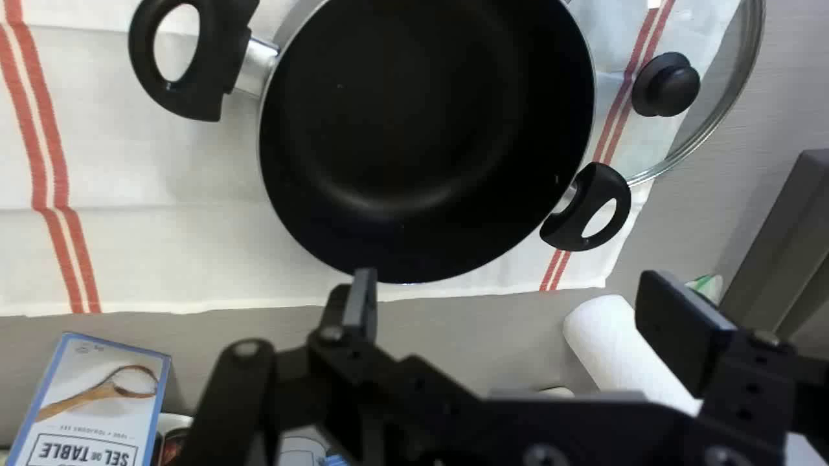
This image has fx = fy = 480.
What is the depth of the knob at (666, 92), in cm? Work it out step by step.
Actual size ≈ 6.2 cm
Opposite edges: (666, 52), (666, 116)
Size in pixels = 116 − 52 = 64 px
Depth = focal length × actual size / size in pixels = 480 × 6.2 / 64 = 46.5 cm
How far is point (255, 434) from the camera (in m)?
0.085
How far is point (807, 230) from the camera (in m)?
0.595
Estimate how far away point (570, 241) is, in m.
0.419
